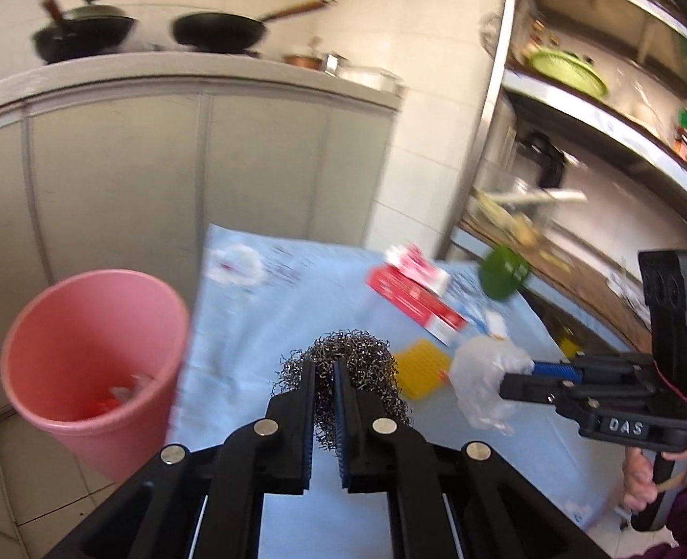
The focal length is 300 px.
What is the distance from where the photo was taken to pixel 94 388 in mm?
304

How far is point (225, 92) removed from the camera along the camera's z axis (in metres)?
0.547

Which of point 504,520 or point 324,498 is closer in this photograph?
point 504,520

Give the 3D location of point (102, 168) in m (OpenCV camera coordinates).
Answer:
(-0.465, -0.226, 0.421)

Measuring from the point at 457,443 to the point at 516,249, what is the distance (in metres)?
0.520

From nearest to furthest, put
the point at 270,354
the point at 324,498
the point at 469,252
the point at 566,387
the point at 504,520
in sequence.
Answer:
the point at 504,520
the point at 566,387
the point at 324,498
the point at 270,354
the point at 469,252

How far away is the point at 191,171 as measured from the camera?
1.951 feet

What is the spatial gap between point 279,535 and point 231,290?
10.35 inches

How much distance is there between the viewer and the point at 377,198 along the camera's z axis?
1257 millimetres

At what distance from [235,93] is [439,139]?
29.23 inches

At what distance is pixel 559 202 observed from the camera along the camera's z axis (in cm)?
57.0

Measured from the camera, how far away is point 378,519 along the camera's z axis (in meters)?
0.161

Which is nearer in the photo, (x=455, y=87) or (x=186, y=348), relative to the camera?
(x=186, y=348)

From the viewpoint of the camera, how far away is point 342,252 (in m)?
0.450

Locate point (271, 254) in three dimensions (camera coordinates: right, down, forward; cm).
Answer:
(-9.9, -3.5, 40.7)

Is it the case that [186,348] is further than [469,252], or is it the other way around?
[469,252]

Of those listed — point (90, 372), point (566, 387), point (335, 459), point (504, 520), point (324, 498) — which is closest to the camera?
point (504, 520)

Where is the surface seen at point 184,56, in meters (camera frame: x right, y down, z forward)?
(-0.303, -0.449, 0.416)

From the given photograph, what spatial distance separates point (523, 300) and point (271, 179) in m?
0.688

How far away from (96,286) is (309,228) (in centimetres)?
78.8

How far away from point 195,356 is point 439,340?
0.895 feet

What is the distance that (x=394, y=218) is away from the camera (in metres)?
1.240

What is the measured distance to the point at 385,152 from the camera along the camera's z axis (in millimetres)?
1144
